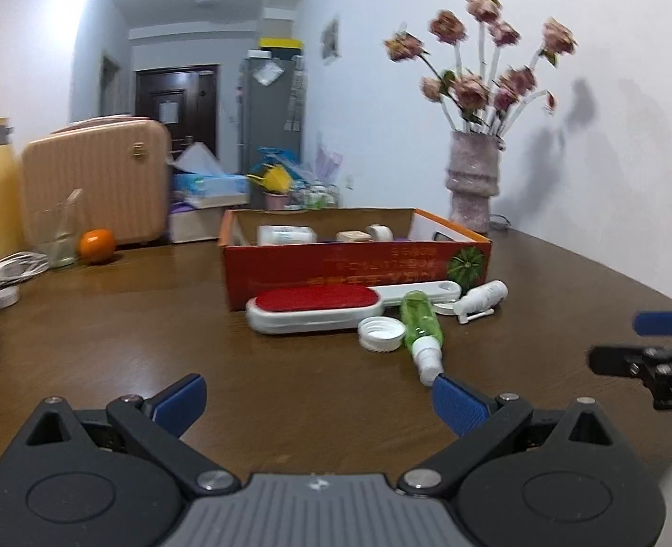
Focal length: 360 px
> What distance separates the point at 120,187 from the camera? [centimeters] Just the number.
52.5
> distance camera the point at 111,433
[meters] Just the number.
0.075
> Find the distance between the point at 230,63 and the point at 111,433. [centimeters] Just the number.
497.4
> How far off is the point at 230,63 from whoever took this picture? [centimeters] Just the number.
395.7
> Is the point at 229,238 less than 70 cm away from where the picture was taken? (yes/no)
yes
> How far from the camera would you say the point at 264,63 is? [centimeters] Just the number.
269.5
